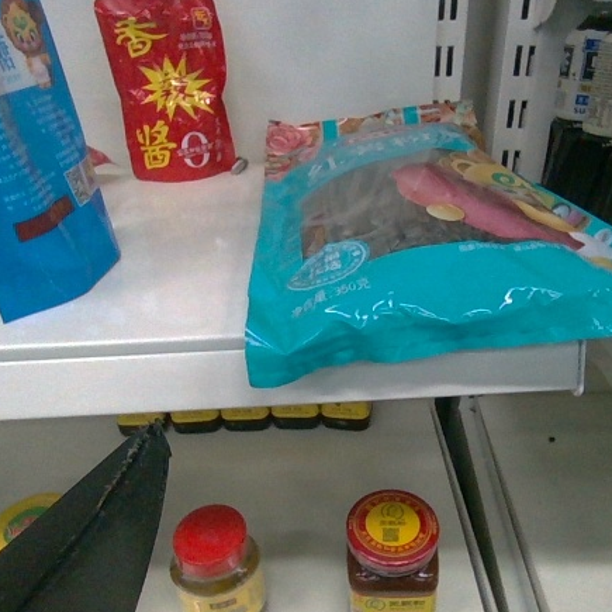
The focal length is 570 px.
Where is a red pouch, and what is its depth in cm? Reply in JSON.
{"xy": [162, 40], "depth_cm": 47.5}
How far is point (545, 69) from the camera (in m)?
0.55
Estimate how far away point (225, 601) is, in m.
0.43
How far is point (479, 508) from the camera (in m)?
0.60
